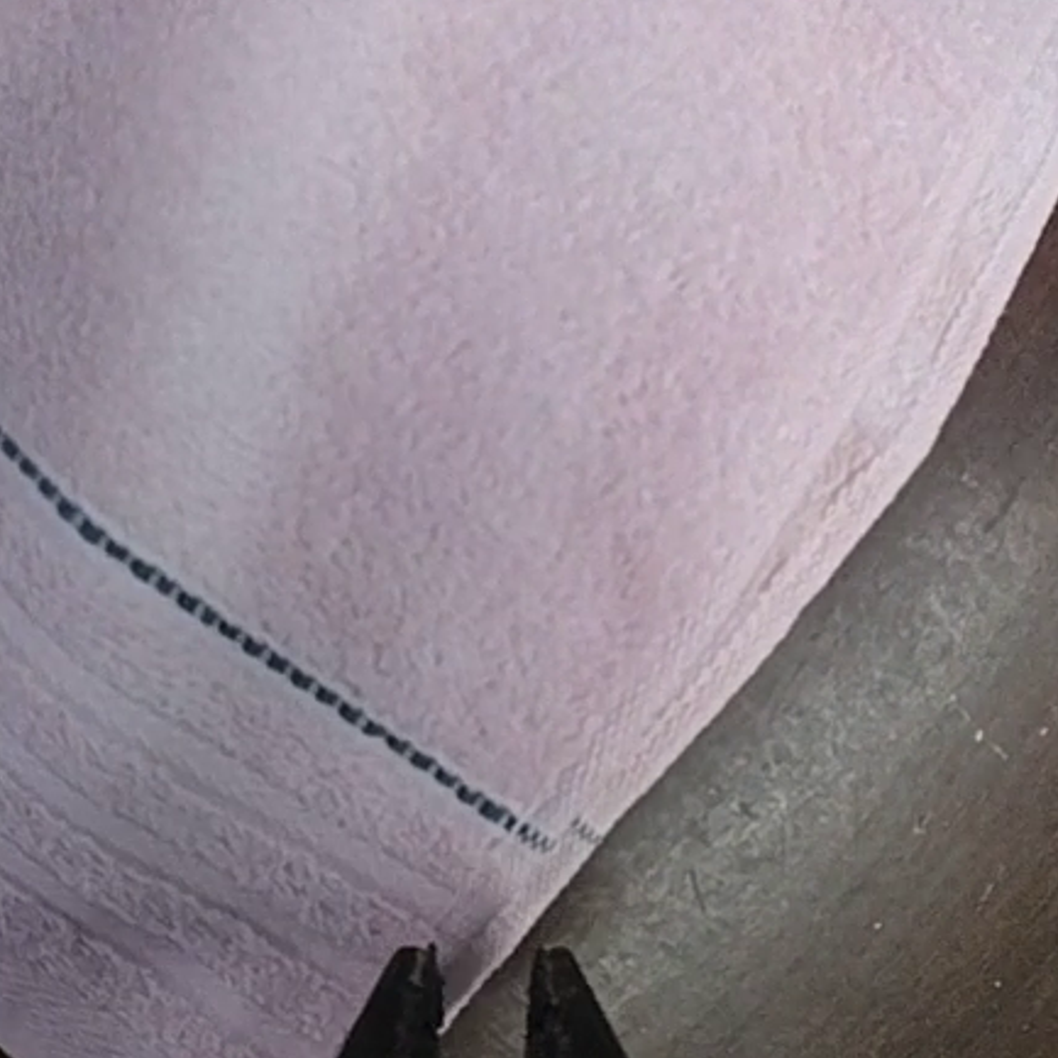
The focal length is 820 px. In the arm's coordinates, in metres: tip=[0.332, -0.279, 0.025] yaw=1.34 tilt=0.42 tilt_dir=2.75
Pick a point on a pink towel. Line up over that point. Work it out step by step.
Pink towel: pixel (301, 401)
Going straight down, the gripper lands at: (474, 935)
Offset right in the picture ~ -0.022 m
Offset up in the picture ~ 0.073 m
Picture right, in the arm's axes = (cos(yaw), sin(yaw)) = (cos(1.34), sin(1.34)) = (0.229, 0.973)
Picture up, in the arm's axes = (-sin(yaw), cos(yaw)) = (-0.973, 0.229)
Move = offset right * picture right + offset up * picture up = -0.022 * (0.229, 0.973) + 0.073 * (-0.973, 0.229) = (-0.076, -0.005) m
Target = tip + move = (0.332, -0.279) + (-0.076, -0.005) = (0.256, -0.284) m
Length of the move = sqrt((-0.076)**2 + (-0.005)**2) = 0.076 m
Lined up to begin with (within 0.02 m)? 0.076 >= 0.02, so no
